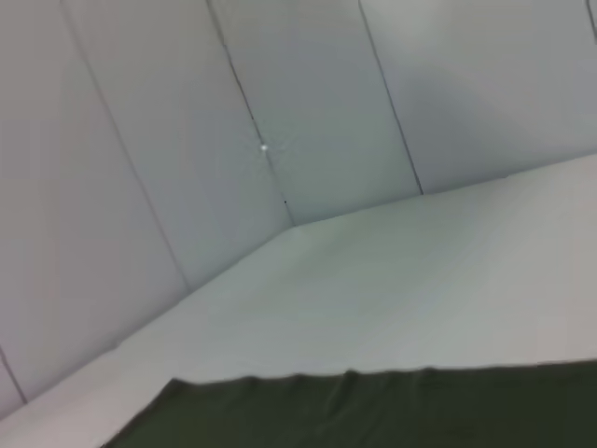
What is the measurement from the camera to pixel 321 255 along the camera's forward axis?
1076 millimetres

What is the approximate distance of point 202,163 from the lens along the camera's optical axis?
1.28 m

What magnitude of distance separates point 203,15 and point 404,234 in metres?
0.75

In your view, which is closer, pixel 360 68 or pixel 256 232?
pixel 360 68

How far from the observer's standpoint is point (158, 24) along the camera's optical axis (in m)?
1.25

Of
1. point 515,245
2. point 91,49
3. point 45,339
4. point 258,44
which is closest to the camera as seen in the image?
point 515,245

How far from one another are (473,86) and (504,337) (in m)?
0.66

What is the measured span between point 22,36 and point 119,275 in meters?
0.46

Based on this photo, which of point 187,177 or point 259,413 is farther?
point 187,177

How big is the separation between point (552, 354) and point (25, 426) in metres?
0.72

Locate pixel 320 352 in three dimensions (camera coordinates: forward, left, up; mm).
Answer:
(651, -19, -145)

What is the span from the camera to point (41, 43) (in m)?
1.04

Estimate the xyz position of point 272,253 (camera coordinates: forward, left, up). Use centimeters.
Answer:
(126.1, 6.9, -6.1)

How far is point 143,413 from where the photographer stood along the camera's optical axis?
677 millimetres

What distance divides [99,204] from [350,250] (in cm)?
48.3

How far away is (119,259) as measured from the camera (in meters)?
1.09

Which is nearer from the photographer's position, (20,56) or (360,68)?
(20,56)

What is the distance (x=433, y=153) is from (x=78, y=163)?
2.270 ft

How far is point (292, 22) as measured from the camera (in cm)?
123.2

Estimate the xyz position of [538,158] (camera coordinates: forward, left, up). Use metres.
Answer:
(1.048, -0.432, 0.125)

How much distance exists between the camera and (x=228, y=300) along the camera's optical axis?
1042 mm

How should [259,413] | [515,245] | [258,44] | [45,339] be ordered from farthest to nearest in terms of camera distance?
[258,44] → [45,339] → [515,245] → [259,413]

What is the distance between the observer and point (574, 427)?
37.2 cm
